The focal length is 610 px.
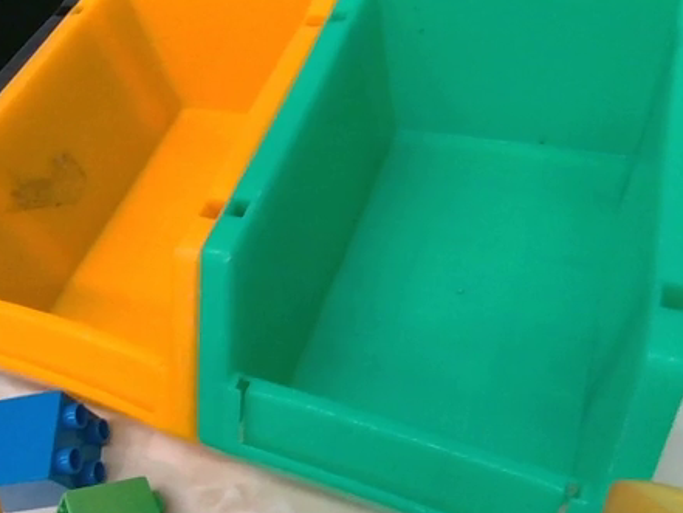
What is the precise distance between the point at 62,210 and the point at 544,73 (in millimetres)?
206

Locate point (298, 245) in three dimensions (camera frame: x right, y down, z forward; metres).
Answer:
(-0.015, -0.003, 0.204)

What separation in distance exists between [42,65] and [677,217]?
0.230 m

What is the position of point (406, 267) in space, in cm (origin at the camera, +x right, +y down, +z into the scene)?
(2.6, 0.5, 24.5)

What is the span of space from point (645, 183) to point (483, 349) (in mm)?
75

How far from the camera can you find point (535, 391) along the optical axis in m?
0.209

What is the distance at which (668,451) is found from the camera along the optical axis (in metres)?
0.194

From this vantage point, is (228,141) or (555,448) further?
(228,141)

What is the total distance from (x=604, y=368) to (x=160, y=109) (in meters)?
0.242

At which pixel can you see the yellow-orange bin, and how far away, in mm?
[115,168], 289 mm

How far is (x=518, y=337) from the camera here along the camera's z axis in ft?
0.726

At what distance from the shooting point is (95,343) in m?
0.200

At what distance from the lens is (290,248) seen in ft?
0.654

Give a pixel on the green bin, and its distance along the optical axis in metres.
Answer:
(470, 214), 0.255 metres

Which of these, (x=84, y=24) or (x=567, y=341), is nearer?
(x=567, y=341)

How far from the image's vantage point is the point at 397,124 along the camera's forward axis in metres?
0.284

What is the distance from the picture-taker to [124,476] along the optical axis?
0.219 m

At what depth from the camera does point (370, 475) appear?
0.169m
